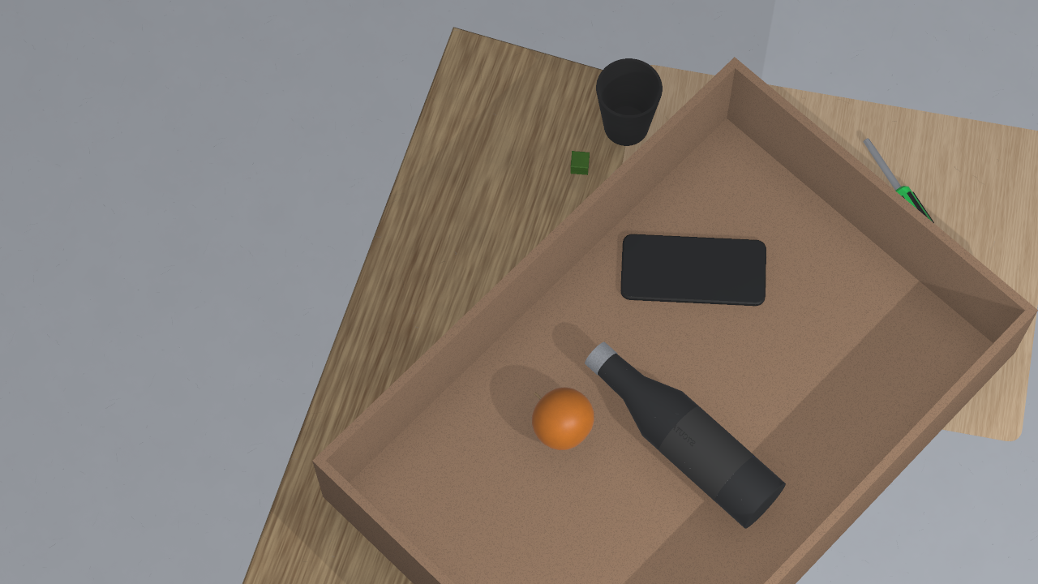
Tell me if the spot at pixel <340, 135> is nearer to the camera than 2 m.
A: No
B: Yes
A
Tell me if the bottle at <691, 440> is nearer to the camera than 5 m.
A: Yes
B: No
A
Tell me if the spot at pixel <728, 538> is nearer to the camera than 0.94 m.
A: Yes
B: No
B
Tell me if the phone at <693, 269> is nearer to the camera than 2 m.
A: No
B: Yes
A
Tell me if the spot at pixel <731, 164> is nearer to the camera than 3.7 m.
A: Yes
B: No
A
Tell me if the cup at <628, 100> is nearer to the camera than 4 m.
A: No
B: Yes
B
Does the spot at pixel <222, 583> or the spot at pixel <767, 410> sit farther from the camera?
A: the spot at pixel <222, 583>
B: the spot at pixel <767, 410>
A
